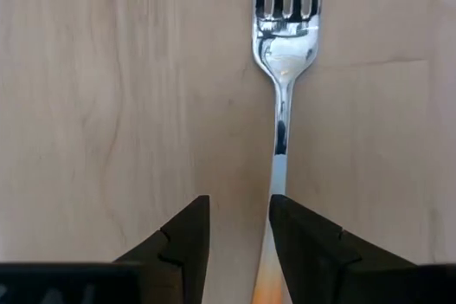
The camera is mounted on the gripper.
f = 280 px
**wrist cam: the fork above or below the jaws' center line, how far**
Up: 6.4 cm

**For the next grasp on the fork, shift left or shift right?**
Right

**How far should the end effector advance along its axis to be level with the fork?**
2.1 cm

